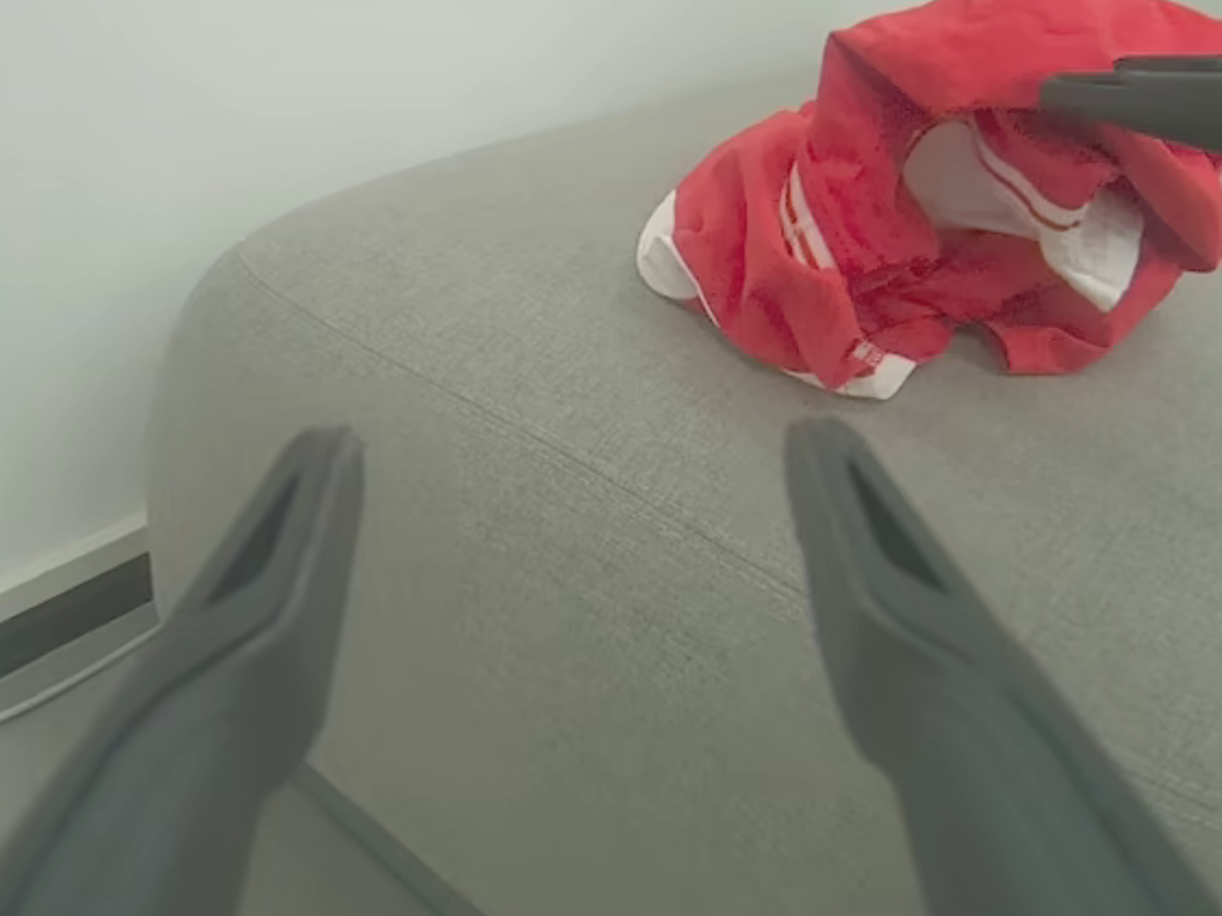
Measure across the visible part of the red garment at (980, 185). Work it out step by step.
Physical span ≈ 17.1 cm
Edge pixels: (834, 33), (1123, 333)
Apparent span = sqrt((1123 - 834)^2 + (333 - 33)^2) = 417 px
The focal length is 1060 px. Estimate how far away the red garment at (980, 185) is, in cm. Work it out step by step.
Distance from the camera = focal length * physical span / apparent span = 1060 * 17.1 / 417 = 43.5 cm
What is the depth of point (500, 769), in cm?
42.6
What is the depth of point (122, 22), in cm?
58.2
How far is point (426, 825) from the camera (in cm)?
46.9
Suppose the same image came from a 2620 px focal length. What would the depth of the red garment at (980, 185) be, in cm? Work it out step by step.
Distance from the camera = focal length * physical span / apparent span = 2620 * 17.1 / 417 = 107.4 cm
